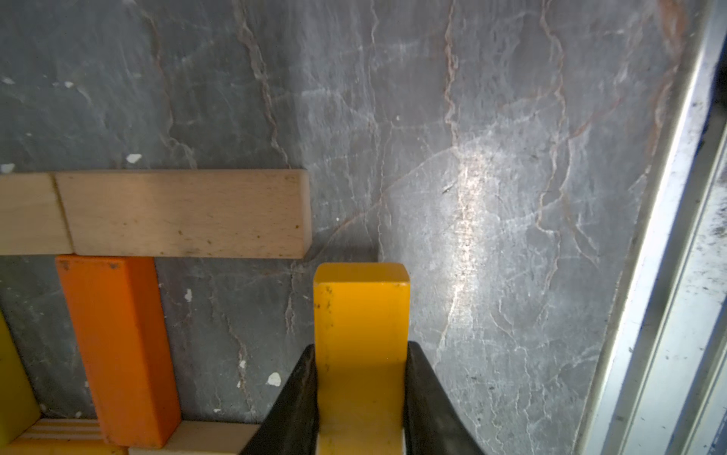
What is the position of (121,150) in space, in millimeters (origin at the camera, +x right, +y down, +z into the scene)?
(-97, -25, 102)

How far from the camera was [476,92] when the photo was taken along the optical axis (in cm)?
9.1

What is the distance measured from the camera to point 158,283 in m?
0.116

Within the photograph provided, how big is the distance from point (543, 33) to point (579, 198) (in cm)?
5.8

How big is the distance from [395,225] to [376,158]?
26mm

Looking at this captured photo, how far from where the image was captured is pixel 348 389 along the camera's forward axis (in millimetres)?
80

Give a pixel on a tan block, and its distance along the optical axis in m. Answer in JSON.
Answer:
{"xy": [184, 212], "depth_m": 0.092}

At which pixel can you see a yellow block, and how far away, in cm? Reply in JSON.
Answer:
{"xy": [361, 303], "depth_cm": 7.4}

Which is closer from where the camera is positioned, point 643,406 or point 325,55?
point 325,55

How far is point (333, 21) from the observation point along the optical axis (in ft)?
0.288

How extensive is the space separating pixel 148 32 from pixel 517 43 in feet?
0.429

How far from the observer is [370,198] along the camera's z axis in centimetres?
10.2

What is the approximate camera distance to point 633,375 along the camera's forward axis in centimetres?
11.5

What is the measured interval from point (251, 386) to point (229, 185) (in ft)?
0.316

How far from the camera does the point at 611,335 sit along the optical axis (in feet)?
0.364

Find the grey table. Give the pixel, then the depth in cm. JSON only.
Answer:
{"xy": [492, 157], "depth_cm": 9.6}

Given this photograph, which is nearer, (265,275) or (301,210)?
(301,210)

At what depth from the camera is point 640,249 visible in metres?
0.102

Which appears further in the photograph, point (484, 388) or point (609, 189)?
point (484, 388)

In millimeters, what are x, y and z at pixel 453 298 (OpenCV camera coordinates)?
(39, 33, 110)
